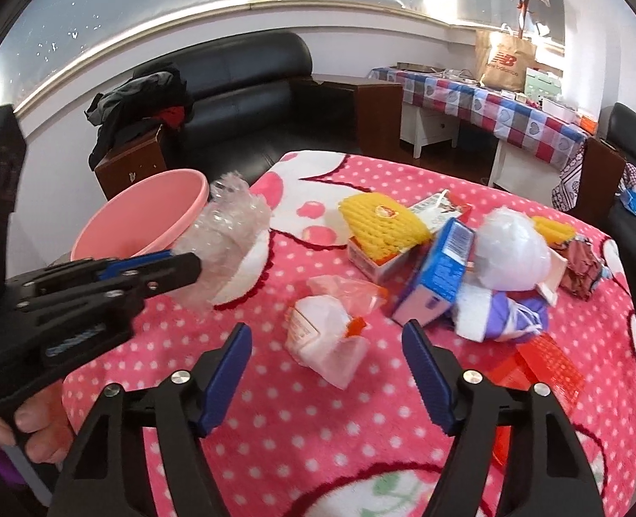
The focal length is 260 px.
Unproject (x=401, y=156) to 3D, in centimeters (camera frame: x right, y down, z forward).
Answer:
(51.9, -63.5, 148.4)

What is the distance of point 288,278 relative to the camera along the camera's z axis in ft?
0.735

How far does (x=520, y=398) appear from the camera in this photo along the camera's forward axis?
0.059 metres

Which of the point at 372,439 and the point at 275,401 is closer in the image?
the point at 372,439

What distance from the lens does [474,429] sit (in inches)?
1.87

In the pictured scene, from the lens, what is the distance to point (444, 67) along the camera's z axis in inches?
60.68

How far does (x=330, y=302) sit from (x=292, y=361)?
5.3 centimetres

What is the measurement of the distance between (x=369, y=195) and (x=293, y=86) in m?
0.987

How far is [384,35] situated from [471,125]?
2.833 feet

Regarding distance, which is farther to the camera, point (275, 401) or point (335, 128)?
point (335, 128)

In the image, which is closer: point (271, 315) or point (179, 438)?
point (179, 438)

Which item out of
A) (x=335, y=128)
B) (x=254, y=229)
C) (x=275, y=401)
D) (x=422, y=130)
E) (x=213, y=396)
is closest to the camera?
(x=213, y=396)

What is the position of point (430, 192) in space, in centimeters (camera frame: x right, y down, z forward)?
(13.5, -7.9, 28.8)

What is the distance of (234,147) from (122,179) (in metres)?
0.491

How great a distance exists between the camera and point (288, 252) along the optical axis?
0.805 feet

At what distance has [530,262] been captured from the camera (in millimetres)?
124

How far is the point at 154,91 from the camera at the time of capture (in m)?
0.549

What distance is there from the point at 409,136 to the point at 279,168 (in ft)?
4.592

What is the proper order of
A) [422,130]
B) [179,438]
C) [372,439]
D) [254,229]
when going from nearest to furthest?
[179,438], [372,439], [254,229], [422,130]

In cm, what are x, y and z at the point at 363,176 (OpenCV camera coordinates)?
(5.8, -10.6, 32.3)

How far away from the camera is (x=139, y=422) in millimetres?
57

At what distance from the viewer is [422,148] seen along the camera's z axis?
1.530 meters

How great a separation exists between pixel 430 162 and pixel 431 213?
1.432m
